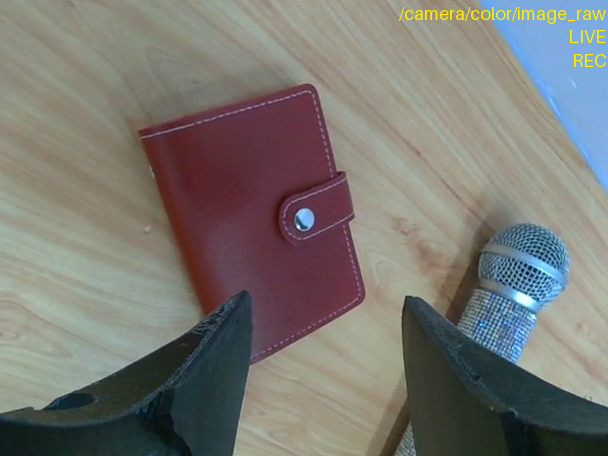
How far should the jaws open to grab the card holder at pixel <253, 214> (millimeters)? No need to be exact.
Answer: Probably around 76 millimetres.
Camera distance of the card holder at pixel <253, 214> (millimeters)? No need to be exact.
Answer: Looks like 204 millimetres.
